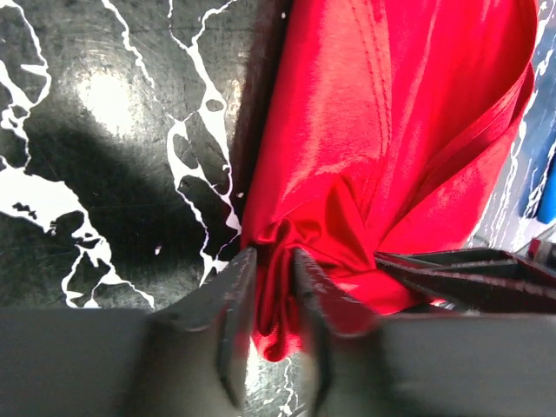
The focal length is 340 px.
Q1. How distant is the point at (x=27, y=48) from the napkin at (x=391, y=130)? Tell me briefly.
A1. The distance from the napkin at (x=391, y=130) to the point at (x=27, y=48) is 15.9 cm.

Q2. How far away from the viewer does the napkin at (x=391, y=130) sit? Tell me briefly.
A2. The napkin at (x=391, y=130) lies at roughly 18.4 cm from the camera.

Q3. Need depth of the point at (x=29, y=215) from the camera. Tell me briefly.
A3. The depth of the point at (x=29, y=215) is 9.7 cm.

